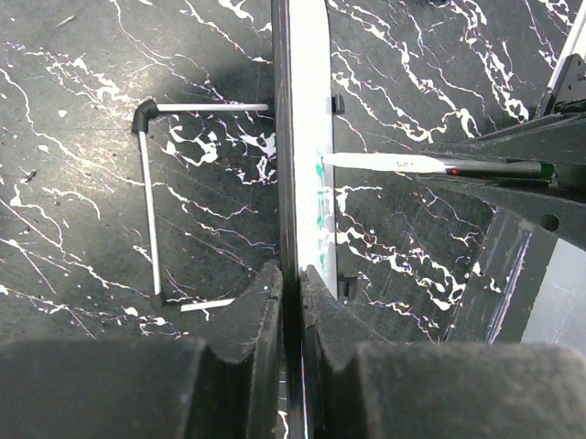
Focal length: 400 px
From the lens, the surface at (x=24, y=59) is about 10.2in away.
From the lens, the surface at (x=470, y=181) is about 8.3in away.
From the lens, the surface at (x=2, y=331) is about 10.1in away.
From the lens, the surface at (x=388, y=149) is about 15.3in away.
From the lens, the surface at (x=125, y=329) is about 11.4in away.
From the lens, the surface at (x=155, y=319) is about 11.7in away.
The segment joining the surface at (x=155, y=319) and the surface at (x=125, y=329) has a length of 0.8in.
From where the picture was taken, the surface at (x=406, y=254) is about 15.8in away.
